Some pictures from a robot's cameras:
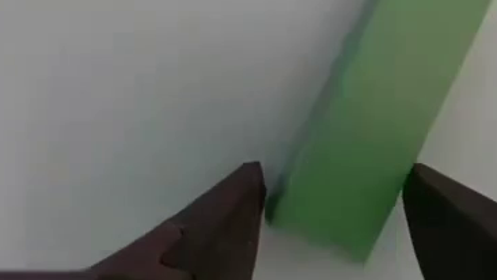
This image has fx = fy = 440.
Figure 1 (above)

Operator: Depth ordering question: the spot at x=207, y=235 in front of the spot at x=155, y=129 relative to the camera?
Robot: yep
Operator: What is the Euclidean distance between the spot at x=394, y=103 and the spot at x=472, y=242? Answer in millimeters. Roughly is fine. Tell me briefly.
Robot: Roughly 34 millimetres in a straight line.
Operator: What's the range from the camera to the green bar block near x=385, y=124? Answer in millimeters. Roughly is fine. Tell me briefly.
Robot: 94 millimetres.
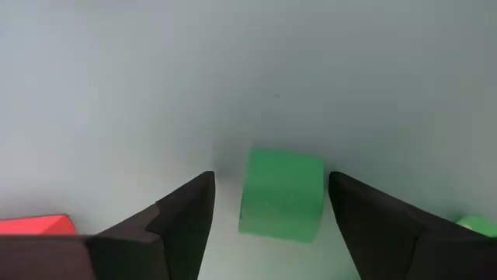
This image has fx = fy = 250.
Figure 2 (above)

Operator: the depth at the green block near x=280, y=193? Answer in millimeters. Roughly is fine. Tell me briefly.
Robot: That's 91 millimetres.
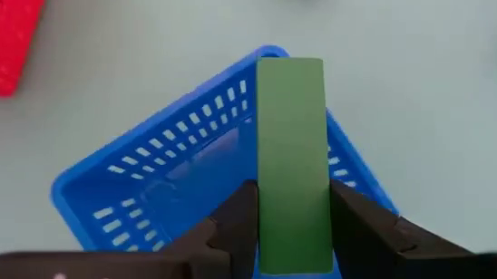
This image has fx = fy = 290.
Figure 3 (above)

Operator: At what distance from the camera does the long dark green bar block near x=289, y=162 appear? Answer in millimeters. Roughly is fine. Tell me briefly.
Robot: I'd say 97 millimetres.
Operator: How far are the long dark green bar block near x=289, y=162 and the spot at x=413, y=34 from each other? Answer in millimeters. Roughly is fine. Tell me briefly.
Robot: It's about 160 millimetres.
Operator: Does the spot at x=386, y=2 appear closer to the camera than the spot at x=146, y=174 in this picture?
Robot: nope
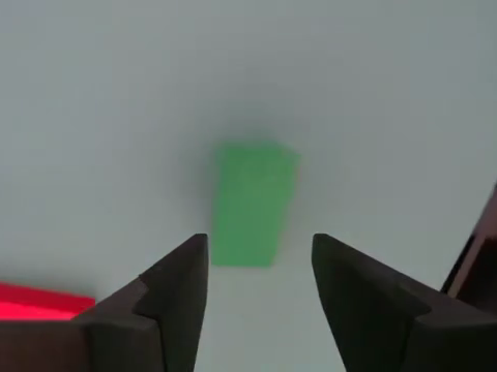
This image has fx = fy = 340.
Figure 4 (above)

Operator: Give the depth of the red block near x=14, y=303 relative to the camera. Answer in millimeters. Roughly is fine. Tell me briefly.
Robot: Roughly 145 millimetres from the viewpoint.
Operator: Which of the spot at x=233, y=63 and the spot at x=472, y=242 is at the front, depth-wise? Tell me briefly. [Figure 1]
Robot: The spot at x=472, y=242, I think.
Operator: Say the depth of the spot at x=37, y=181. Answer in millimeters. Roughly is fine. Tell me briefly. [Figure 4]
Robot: I'd say 142 millimetres.
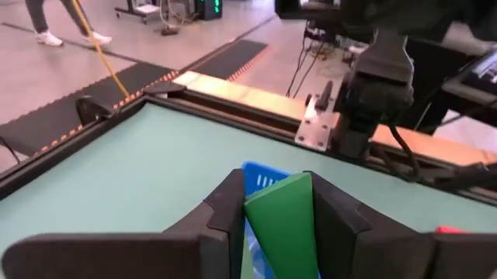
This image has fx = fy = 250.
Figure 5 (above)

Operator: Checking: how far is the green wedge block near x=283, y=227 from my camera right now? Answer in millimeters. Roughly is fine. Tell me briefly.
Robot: Around 83 millimetres.
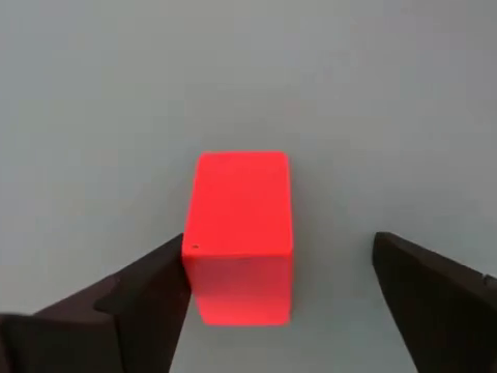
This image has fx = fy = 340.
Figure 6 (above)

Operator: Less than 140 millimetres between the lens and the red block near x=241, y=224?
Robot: yep
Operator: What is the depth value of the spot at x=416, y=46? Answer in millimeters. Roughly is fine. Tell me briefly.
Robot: About 104 millimetres.
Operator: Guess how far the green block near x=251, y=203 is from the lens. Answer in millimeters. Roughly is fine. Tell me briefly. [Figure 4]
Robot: Close to 155 millimetres.
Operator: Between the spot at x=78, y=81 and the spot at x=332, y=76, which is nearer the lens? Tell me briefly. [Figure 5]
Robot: The spot at x=78, y=81 is the nearer one.
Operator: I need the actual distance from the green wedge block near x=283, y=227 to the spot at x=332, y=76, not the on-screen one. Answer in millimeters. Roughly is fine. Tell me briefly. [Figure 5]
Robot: 3145 millimetres or so.
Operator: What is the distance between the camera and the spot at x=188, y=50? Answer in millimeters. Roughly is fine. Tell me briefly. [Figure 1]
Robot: 100 millimetres.
